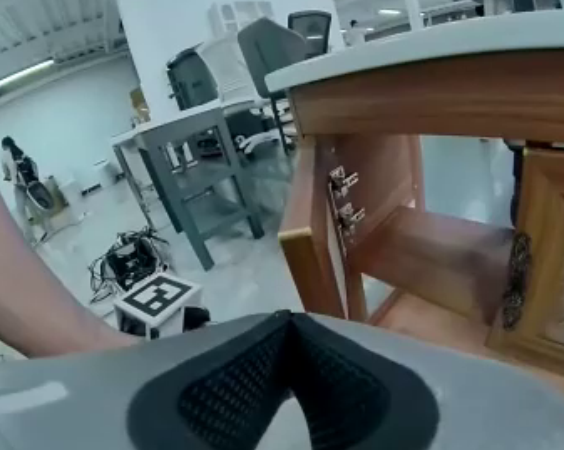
- For this image, is the surface at (340, 131) less than 9 inches away from the camera? Write 1 for yes and 0 for no.
- 0
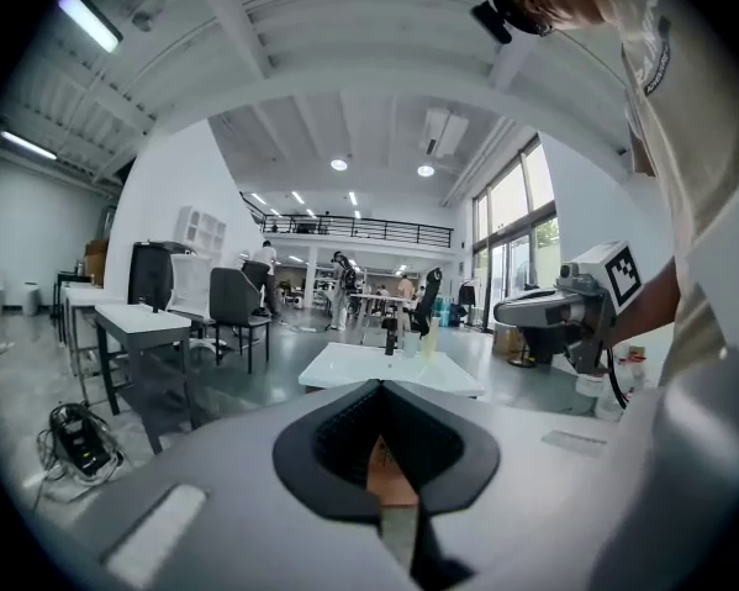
- For this image, is the surface at (542, 211) less than 200 inches away from the camera? Write 1 for yes and 0 for no.
- 1
